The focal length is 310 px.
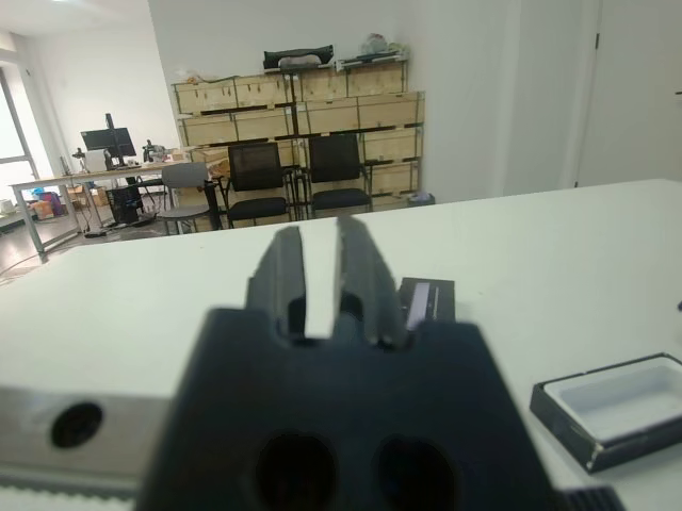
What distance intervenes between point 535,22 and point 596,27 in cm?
38.6

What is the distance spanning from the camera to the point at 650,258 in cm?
38.7

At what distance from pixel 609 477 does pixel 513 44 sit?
9.224ft

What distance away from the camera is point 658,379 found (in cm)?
19.0

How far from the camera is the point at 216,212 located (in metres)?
2.213

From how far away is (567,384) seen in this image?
192mm

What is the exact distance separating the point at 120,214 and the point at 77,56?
182.2cm

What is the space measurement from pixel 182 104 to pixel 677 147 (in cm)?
308.5

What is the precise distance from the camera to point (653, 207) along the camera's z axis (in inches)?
23.20

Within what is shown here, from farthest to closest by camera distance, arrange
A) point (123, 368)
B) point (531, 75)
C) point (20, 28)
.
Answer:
point (20, 28), point (531, 75), point (123, 368)

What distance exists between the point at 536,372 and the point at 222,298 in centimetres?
31.2

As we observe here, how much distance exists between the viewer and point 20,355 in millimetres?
291

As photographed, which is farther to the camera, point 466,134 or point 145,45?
point 145,45

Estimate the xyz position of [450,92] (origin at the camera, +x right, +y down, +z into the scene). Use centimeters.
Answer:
(96.0, -124.3, 235.9)

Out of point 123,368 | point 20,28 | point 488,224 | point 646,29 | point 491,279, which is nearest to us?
point 123,368

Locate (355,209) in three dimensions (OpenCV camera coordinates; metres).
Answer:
(0.243, -0.355, 2.314)

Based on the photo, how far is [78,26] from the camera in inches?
121.96

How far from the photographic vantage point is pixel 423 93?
2.446 meters

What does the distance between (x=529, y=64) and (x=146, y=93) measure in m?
3.518

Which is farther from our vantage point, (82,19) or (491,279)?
(82,19)

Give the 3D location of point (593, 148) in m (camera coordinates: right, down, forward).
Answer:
(1.876, -0.756, 2.151)

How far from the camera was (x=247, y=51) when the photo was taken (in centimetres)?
259.7

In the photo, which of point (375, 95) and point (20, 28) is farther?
point (20, 28)
